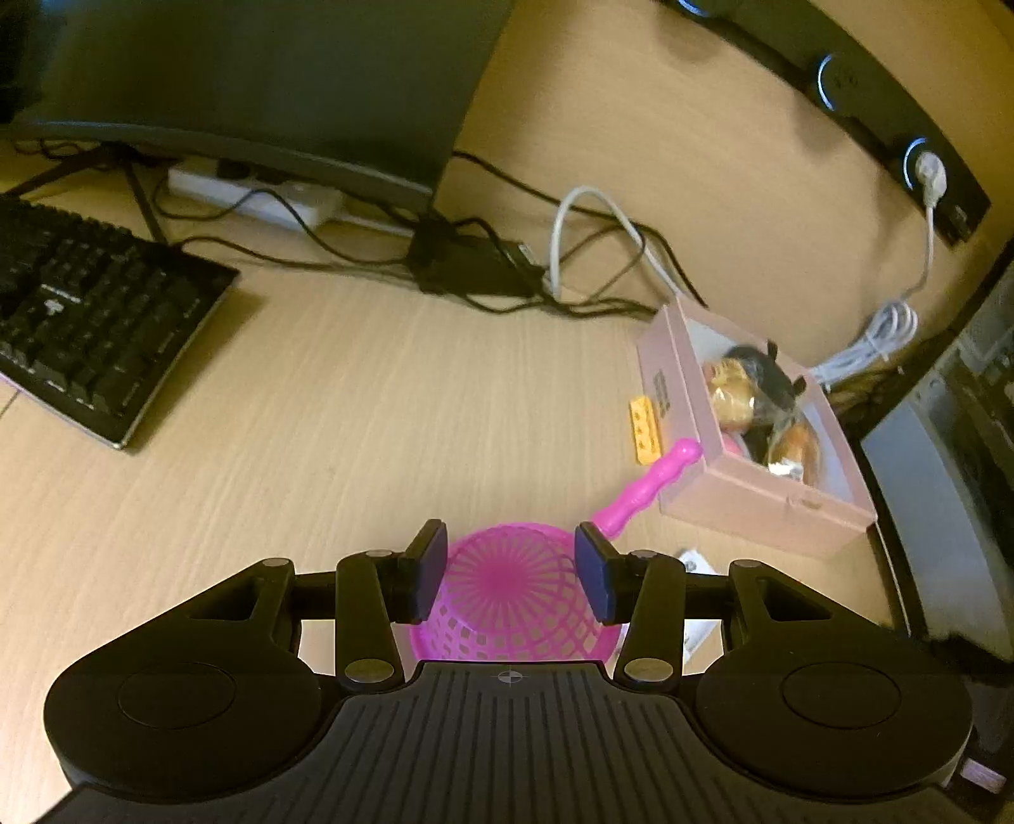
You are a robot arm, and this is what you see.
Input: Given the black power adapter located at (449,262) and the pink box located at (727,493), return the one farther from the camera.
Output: the black power adapter
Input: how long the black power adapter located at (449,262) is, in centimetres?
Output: roughly 11.8 centimetres
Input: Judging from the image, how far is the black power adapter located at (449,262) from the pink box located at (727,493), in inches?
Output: roughly 10.6 inches
